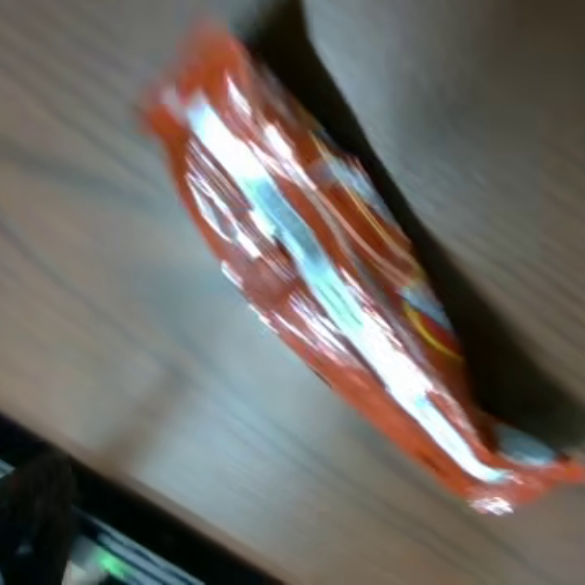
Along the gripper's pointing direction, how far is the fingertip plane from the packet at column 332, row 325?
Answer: 5.9 cm.
